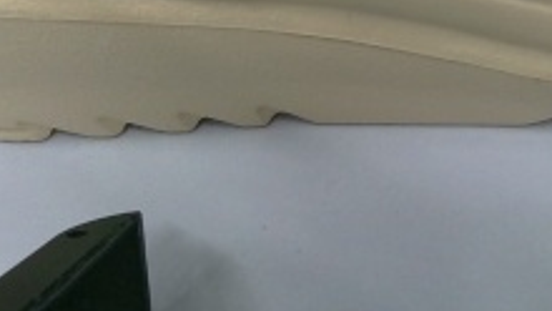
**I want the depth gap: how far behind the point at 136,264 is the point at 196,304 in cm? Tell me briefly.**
Relative to the point at 136,264, the point at 196,304 is further back by 2.4cm.

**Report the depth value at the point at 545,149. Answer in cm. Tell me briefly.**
The point at 545,149 sits 11.3cm from the camera.

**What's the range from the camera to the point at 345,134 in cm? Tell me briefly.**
The range from the camera to the point at 345,134 is 12.2cm.

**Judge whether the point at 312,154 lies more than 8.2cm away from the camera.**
Yes

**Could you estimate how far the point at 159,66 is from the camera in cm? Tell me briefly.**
The point at 159,66 appears at a camera distance of 10.6cm.

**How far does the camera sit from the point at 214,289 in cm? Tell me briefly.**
The distance from the camera to the point at 214,289 is 10.7cm.

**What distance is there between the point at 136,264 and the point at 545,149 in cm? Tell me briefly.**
The Euclidean distance from the point at 136,264 to the point at 545,149 measures 8.6cm.

